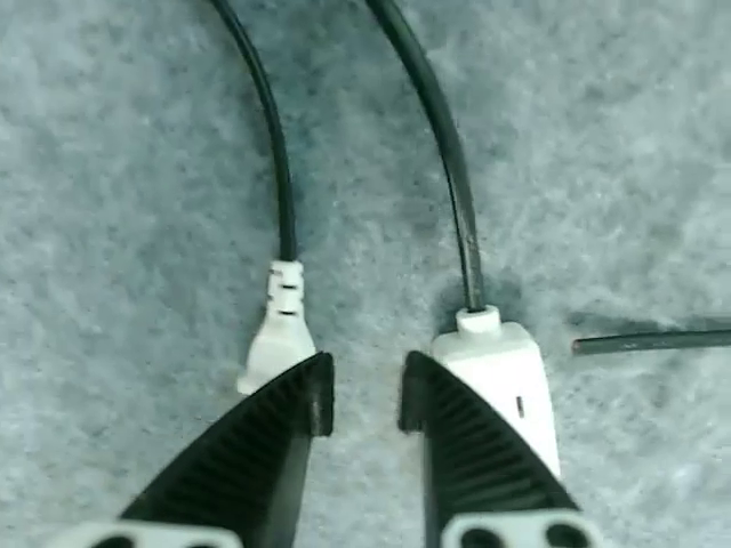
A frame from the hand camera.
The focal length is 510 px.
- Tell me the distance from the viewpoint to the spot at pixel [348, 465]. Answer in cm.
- 16.3 centimeters, roughly.
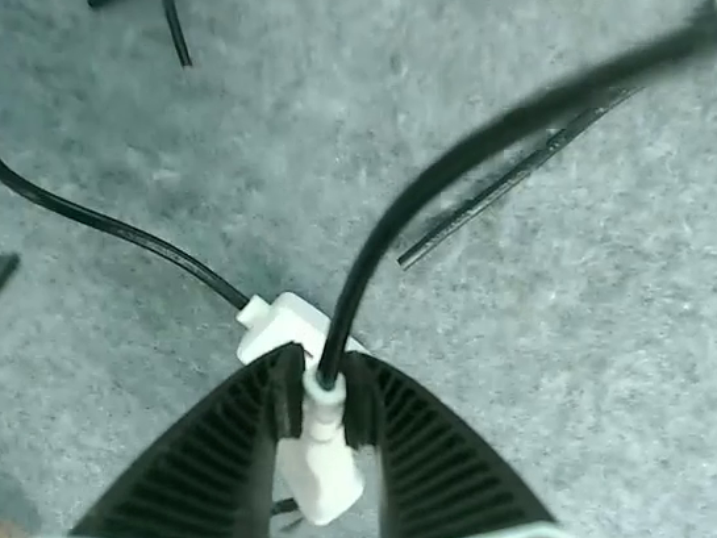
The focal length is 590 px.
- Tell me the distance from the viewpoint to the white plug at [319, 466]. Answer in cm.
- 12.3 centimeters, roughly.
